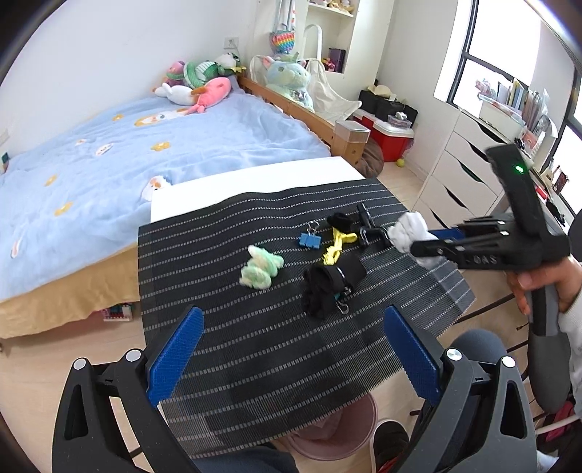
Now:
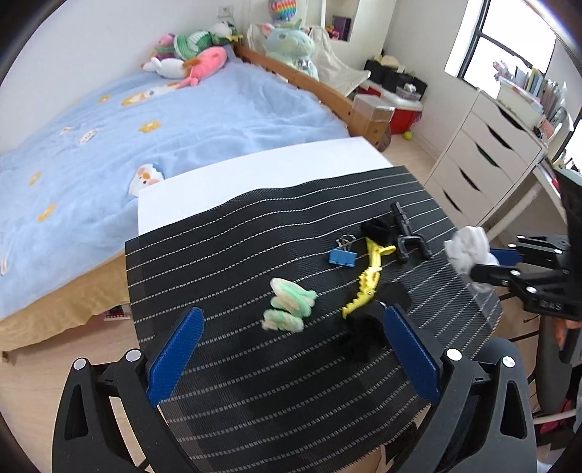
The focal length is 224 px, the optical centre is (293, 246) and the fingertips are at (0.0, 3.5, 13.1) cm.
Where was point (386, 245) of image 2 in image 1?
[348, 232]
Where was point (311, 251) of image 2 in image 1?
[284, 236]
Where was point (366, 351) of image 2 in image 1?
[320, 301]
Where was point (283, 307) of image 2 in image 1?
[255, 264]
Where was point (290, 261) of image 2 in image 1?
[267, 240]
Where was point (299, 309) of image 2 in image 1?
[268, 267]
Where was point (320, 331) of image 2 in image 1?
[286, 293]
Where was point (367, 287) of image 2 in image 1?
[328, 260]
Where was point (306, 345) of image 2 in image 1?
[274, 302]
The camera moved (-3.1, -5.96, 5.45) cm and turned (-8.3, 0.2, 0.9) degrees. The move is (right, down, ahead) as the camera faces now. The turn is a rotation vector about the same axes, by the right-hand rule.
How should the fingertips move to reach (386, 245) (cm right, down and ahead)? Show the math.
Same point in image 1: (348, 232)
Lens distortion: small
Without the rotation = (348, 232) rotated by (8.3, -0.2, -0.9) degrees = (348, 198)
Parallax in y = 198 − 245 = -47 px
Pixels from centre = 198 − 246 = -48 px
Depth = (focal length × move down − pixels from centre × move ahead) ÷ parallax = (224 × (-5.96) − (-48) × 5.45) ÷ (-47) = (-1335.04 − (-261.6)) ÷ (-47) = -1073.44 ÷ (-47) = 22.8 cm
Right of the camera ≈ 10.0 cm
Down from the camera ≈ -0.1 cm
Offset = (right, down, depth) − fingertips = (10.0, -0.1, 22.8) − (0.0, 3.5, 13.1) = (10.0, -3.6, 9.7) cm
Would the fingertips close on that exact spot? no
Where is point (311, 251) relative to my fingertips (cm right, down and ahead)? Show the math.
Same point in image 1: (284, 236)
Lens distortion: small
Without the rotation = (284, 236) rotated by (8.3, -0.2, -0.9) degrees = (283, 203)
Parallax in y = 203 − 251 = -48 px
Pixels from centre = 203 − 246 = -43 px
Depth = (focal length × move down − pixels from centre × move ahead) ÷ parallax = (224 × (-5.96) − (-43) × 5.45) ÷ (-48) = (-1335.04 − (-234.35)) ÷ (-48) = -1100.69 ÷ (-48) = 22.9 cm
Right of the camera = (x − centre x) × depth ÷ focal length = (311 − 293) × 22.9 ÷ 224 = 1.8 cm
Down from the camera = (y − centre y) × depth ÷ focal length = (251 − 246) × 22.9 ÷ 224 = 0.5 cm
Offset = (right, down, depth) − fingertips = (1.8, 0.5, 22.9) − (0.0, 3.5, 13.1) = (1.8, -3.0, 9.8) cm
Would the fingertips close on that exact spot? no
